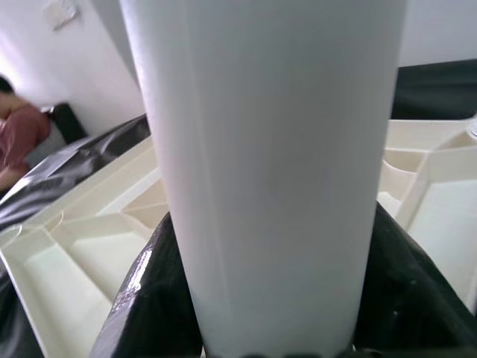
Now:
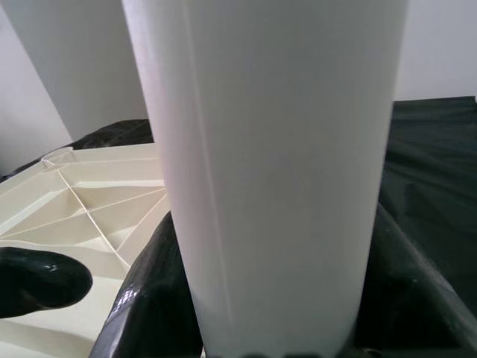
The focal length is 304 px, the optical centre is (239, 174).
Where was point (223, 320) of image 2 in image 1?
moved
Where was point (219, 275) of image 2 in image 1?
moved
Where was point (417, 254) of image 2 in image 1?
on the gripper
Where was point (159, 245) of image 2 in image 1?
on the gripper
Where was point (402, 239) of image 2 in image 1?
on the gripper
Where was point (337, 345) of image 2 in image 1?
on the gripper
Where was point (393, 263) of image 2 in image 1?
on the gripper
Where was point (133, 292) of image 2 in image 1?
on the gripper
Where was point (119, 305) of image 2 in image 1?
on the gripper
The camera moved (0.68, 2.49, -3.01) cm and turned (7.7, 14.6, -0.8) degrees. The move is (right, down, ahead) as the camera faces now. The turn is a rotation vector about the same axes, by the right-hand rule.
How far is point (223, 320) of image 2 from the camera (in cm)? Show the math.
In image 1: it moved, so can't triangulate
Estimated depth ≈ 5.8 cm
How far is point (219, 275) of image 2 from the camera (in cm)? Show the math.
In image 1: it moved, so can't triangulate
Estimated depth ≈ 5.5 cm
